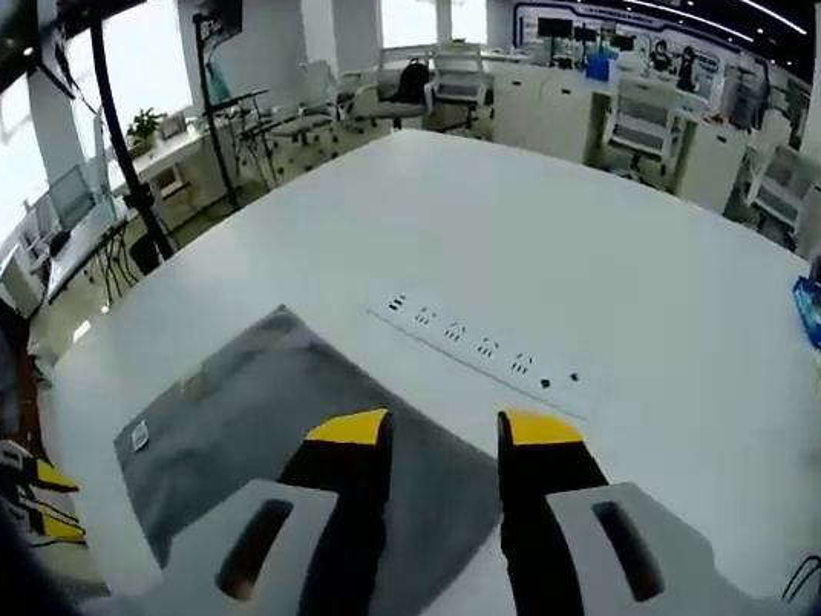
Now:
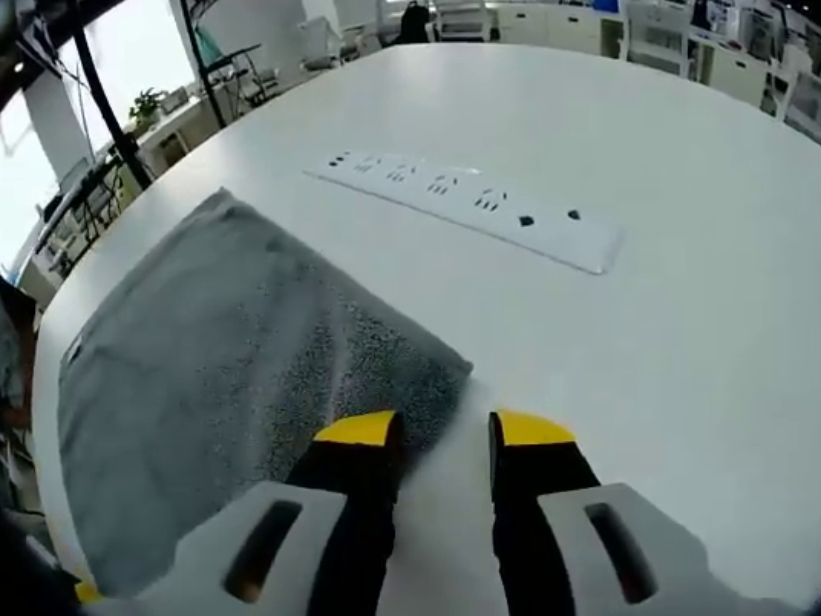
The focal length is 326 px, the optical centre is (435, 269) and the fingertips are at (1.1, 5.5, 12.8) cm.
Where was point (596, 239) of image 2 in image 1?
[586, 394]
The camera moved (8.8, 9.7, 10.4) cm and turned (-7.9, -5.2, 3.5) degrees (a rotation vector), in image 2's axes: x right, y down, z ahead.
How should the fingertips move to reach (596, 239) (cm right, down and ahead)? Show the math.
In image 1: (586, 394)
Lens distortion: too large to triangulate
Estimated depth ≈ 18.5 cm
Right of the camera ≈ 10.0 cm
Down from the camera ≈ -1.9 cm
Offset = (right, down, depth) − fingertips = (10.0, -1.9, 18.5) − (1.1, 5.5, 12.8) = (8.9, -7.4, 5.7) cm
Would the fingertips close on that exact spot? no
